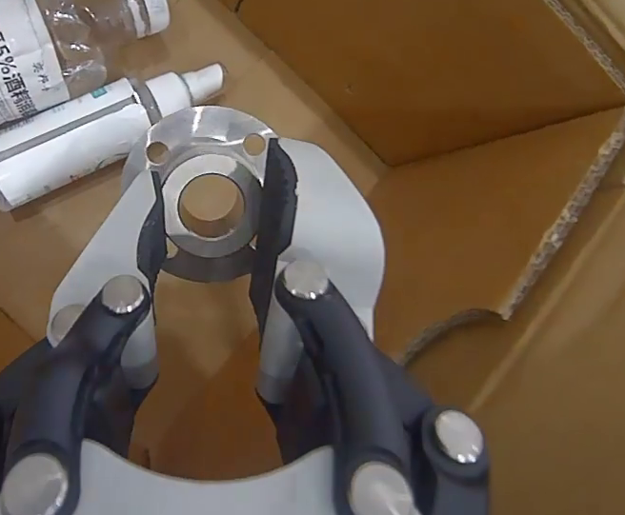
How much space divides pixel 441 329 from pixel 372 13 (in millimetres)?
138

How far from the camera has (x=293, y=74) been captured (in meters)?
0.280

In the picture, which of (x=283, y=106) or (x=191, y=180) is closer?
(x=191, y=180)

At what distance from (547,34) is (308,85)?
0.150 m

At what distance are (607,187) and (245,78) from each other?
0.195 meters

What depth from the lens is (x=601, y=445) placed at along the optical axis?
4.49 inches

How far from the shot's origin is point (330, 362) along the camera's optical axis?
0.078 m

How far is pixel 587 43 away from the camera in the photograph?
0.522 ft

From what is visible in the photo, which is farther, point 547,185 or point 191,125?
point 547,185

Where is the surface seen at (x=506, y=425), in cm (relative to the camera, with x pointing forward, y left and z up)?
(13.0, -4.7, -4.1)

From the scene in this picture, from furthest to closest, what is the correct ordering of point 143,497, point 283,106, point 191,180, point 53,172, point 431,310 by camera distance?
1. point 283,106
2. point 53,172
3. point 431,310
4. point 191,180
5. point 143,497

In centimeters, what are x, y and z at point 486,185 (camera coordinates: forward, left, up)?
(20.1, -7.0, 3.0)

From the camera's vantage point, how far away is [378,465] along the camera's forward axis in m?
0.066

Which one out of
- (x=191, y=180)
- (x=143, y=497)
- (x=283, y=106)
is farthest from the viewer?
(x=283, y=106)

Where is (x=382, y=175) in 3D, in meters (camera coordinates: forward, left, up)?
(0.304, -0.043, 0.052)

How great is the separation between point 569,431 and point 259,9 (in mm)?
237

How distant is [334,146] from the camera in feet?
0.968

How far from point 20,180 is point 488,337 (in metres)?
0.209

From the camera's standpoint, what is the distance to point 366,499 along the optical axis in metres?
0.063

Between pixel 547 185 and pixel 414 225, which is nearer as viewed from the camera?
pixel 547 185

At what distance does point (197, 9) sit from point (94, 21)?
79 millimetres

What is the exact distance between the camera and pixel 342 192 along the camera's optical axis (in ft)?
0.352

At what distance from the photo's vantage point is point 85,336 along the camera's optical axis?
7.4cm
